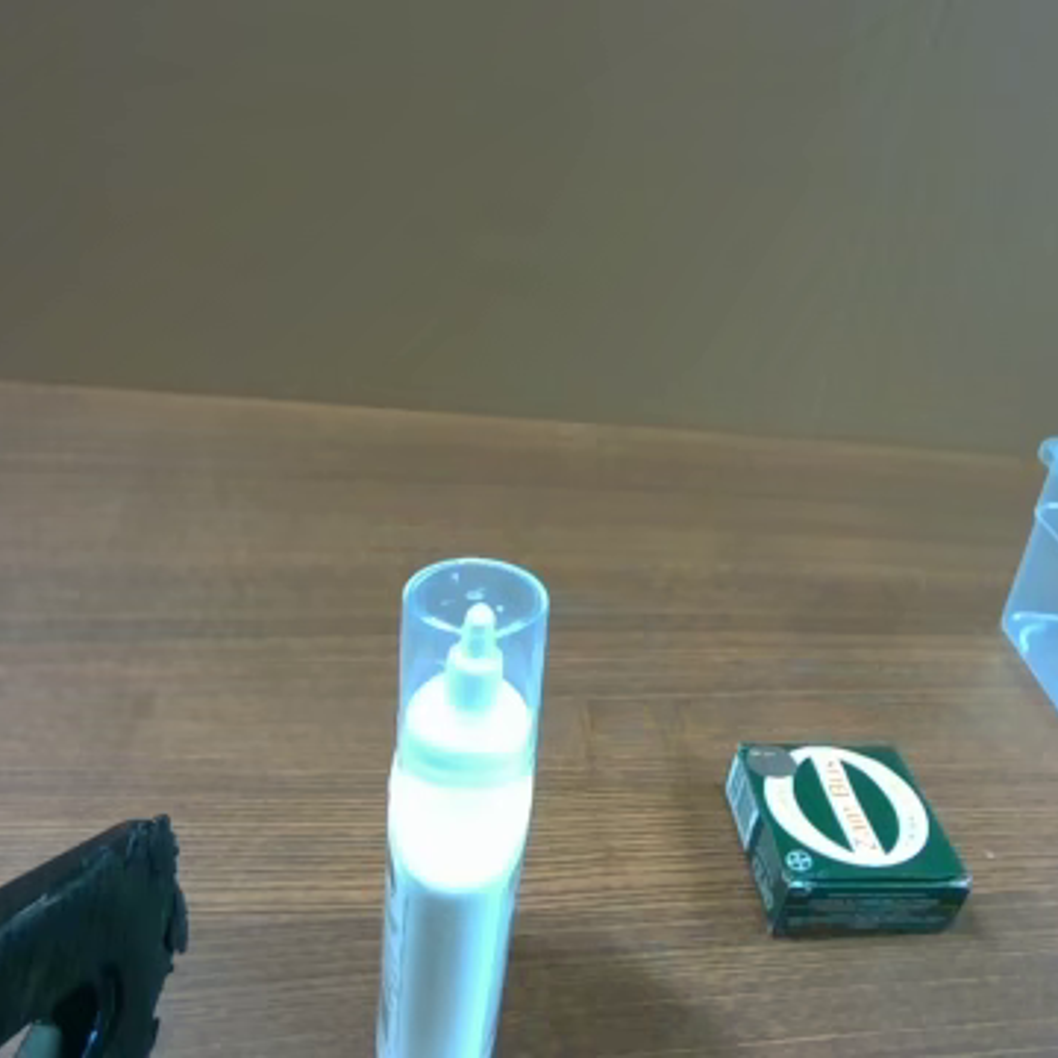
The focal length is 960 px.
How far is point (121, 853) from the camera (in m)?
0.086
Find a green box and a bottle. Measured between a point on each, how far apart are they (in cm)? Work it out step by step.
Green box: pixel (856, 865), depth ≈ 29.9 cm
Bottle: pixel (424, 944), depth ≈ 19.0 cm
Offset in the image plane ≈ 11.3 cm
Depth offset = 29.9 − 19.0 = 10.9 cm
Distance = √(offset in the image plane² + depth offset²) = √(11.3² + 10.9²) = 15.7 cm
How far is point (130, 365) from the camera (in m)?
0.566
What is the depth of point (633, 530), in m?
0.517
